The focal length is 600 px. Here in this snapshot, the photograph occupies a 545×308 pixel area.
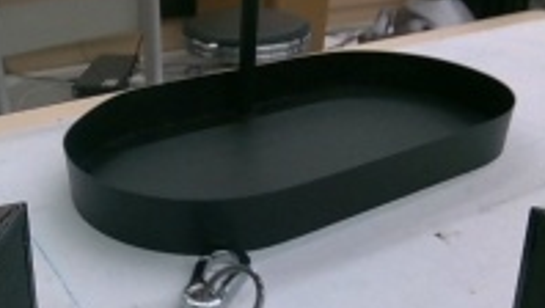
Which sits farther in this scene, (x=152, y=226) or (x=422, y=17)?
(x=422, y=17)

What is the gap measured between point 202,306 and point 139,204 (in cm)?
6.1

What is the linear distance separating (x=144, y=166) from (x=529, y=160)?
0.235 metres

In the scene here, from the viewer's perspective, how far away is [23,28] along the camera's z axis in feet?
7.085

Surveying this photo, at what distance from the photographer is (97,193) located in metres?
0.274

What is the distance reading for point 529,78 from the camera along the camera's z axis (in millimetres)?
550

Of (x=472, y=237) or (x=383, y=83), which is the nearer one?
(x=472, y=237)

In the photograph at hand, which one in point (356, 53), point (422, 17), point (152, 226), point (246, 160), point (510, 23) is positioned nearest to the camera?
point (152, 226)

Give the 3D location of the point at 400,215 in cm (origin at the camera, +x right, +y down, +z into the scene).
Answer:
(6.5, 3.3, 31.5)

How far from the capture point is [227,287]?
243 mm

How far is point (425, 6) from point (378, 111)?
7.708 feet

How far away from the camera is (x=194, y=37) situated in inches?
56.31

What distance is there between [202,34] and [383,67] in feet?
3.257

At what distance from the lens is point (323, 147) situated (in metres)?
0.385

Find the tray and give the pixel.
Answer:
(183, 199)

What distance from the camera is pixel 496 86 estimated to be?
0.425 metres

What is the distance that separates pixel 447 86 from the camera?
1.525 feet

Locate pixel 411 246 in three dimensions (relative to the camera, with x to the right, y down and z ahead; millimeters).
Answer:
(66, 45, 291)
